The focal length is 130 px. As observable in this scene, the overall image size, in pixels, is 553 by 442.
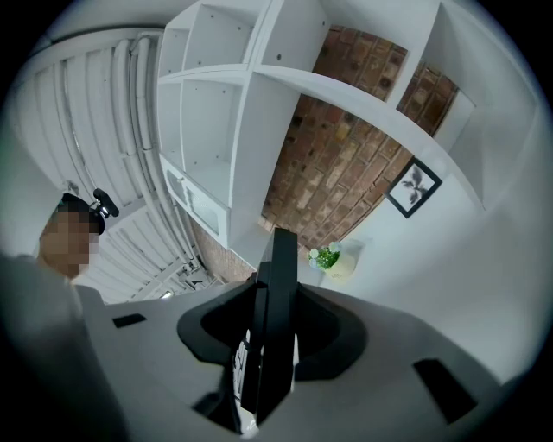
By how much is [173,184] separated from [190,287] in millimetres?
4211

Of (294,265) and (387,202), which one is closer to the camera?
(294,265)

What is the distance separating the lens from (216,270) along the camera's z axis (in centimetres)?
286.8

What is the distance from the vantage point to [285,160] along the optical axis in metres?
0.560

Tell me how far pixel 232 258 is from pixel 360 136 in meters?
1.788

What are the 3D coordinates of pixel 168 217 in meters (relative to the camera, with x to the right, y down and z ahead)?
(-1.585, -0.040, 1.557)

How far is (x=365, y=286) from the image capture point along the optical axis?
327 mm

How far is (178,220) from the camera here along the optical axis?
1.739 meters

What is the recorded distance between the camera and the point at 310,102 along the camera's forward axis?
1.224 ft

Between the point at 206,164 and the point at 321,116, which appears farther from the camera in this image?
the point at 206,164

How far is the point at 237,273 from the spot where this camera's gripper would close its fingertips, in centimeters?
210.1

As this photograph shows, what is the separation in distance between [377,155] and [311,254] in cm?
43.8

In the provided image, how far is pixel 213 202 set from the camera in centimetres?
45.5

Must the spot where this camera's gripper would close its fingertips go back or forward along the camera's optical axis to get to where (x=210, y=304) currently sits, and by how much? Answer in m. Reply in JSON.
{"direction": "back", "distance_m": 0.046}

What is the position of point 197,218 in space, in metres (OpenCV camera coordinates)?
(-0.452, -0.006, 0.666)

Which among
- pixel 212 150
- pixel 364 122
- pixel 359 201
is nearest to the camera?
pixel 364 122

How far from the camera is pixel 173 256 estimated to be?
253.5cm

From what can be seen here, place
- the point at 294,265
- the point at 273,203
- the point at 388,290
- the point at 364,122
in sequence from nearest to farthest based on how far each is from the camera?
the point at 294,265 → the point at 388,290 → the point at 364,122 → the point at 273,203

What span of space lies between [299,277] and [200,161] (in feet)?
2.520

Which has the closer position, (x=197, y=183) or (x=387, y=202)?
(x=387, y=202)

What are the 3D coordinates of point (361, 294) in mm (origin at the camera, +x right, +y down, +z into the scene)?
(246, 221, 314)

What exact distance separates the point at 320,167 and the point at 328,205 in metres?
0.171

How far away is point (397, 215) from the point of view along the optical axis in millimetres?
341

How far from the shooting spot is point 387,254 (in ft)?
1.047

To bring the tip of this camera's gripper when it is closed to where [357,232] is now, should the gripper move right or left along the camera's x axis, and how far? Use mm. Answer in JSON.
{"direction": "right", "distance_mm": 326}

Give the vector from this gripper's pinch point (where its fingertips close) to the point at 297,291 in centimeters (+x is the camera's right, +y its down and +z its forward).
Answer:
(2.3, 0.3, -1.2)

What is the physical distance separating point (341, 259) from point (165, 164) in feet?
3.264
